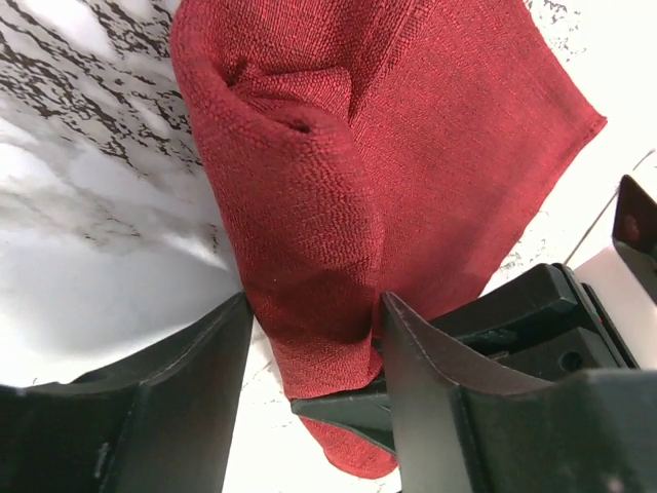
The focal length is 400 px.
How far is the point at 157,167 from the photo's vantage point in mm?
106

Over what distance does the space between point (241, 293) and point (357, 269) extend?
0.049 m

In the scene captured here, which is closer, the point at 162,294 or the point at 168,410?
the point at 168,410

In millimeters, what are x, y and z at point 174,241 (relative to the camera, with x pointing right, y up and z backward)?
(-47, 3, -121)

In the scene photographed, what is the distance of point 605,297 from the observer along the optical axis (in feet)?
0.552

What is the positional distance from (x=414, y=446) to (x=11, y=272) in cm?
10.4

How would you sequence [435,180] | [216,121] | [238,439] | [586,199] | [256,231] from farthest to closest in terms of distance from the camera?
[586,199]
[238,439]
[435,180]
[256,231]
[216,121]

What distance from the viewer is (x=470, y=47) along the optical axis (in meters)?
0.144

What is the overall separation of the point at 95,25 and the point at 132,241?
5.4cm

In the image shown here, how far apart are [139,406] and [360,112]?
0.105m

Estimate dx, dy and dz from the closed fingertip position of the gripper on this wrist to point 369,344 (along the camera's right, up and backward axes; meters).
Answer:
(0.021, -0.017, -0.004)

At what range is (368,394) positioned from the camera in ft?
0.558

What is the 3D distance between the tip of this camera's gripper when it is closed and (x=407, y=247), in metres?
0.062

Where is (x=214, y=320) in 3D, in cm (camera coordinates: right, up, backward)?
(-3.2, -1.9, -11.1)

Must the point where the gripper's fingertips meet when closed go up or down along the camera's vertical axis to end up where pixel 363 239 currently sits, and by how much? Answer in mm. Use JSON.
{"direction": "up", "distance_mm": 22}

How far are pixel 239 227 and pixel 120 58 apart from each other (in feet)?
0.155

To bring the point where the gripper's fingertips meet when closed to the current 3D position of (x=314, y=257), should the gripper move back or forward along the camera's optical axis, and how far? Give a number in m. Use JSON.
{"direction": "back", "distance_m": 0.037}

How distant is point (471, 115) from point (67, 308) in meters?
0.160

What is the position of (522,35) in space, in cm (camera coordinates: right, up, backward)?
(7.5, 8.5, -15.7)

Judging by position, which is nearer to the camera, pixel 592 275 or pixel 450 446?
pixel 450 446

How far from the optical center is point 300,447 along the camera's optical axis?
9.72 inches

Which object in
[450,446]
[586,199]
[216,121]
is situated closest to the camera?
[450,446]

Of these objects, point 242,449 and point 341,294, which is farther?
point 242,449

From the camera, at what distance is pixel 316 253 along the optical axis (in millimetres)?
111

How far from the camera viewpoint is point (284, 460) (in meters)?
0.245

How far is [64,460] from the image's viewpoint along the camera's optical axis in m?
0.049

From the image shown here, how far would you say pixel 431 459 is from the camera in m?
0.071
